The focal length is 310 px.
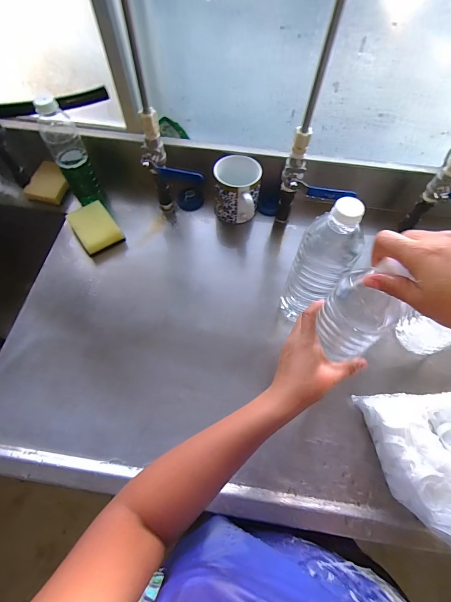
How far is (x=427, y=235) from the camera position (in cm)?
27.0

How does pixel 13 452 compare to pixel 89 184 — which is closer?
pixel 13 452

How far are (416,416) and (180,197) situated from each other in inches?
22.42

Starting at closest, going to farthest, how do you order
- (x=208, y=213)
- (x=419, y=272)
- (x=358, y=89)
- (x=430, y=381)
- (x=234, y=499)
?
(x=419, y=272)
(x=234, y=499)
(x=430, y=381)
(x=358, y=89)
(x=208, y=213)

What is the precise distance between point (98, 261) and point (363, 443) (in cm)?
56.7

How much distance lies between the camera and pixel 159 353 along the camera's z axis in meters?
0.522

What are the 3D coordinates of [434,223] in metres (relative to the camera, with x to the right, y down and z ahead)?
(0.471, -0.175, 0.696)

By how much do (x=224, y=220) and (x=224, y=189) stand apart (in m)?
0.079

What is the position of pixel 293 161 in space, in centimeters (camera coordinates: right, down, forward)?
(11.3, -23.4, 51.6)

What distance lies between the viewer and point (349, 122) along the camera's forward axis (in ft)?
2.001

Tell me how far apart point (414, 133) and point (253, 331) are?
0.508 meters

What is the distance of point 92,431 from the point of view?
1.504 feet

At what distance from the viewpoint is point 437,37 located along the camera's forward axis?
0.479 metres

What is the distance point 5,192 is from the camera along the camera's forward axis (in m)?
0.696

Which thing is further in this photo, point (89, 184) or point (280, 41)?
point (89, 184)

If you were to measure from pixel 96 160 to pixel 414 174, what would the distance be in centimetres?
66.3

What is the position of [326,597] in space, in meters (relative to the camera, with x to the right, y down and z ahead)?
(0.084, 0.247, 0.257)

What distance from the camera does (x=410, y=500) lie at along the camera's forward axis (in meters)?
0.398

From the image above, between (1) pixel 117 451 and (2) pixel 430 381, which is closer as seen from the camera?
(1) pixel 117 451

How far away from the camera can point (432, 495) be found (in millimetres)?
383

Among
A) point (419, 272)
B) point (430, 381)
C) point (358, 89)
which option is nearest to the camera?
point (419, 272)

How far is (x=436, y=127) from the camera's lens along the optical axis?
592mm

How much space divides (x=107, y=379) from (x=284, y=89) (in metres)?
0.608
